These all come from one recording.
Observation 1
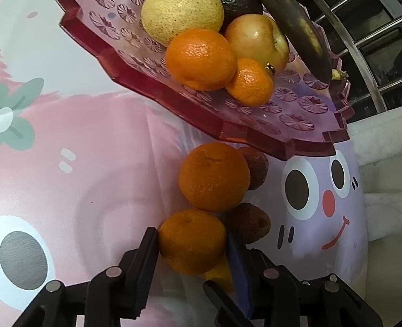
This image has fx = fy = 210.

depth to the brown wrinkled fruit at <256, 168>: 14 cm
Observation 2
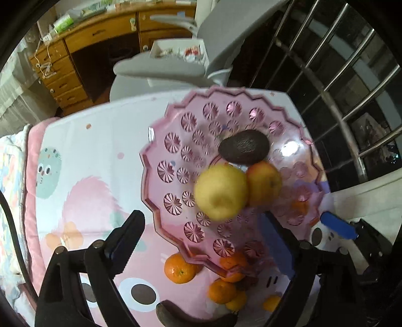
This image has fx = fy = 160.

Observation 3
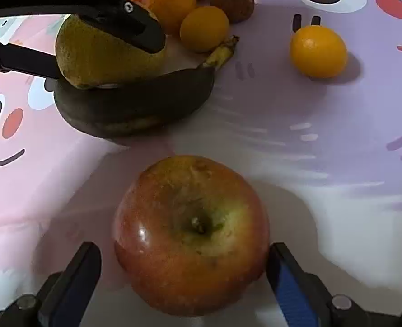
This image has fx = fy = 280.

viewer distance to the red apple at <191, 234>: 9 cm
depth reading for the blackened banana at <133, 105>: 15 cm
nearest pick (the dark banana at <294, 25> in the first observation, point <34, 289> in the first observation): point <34, 289> in the first observation
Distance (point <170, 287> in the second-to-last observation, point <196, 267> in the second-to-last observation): 6 cm
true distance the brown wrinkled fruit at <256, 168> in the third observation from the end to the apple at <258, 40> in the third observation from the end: 10 cm
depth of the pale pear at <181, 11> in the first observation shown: 12 cm
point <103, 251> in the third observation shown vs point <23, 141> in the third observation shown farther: point <23, 141> in the third observation shown
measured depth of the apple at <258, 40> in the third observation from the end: 14 cm
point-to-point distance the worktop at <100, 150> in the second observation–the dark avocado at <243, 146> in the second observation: 24 cm
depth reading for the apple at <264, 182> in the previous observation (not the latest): 19 cm
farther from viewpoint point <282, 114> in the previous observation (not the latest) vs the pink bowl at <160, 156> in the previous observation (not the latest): point <282, 114> in the previous observation (not the latest)
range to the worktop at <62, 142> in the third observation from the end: 12 cm
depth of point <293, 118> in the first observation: 15 cm
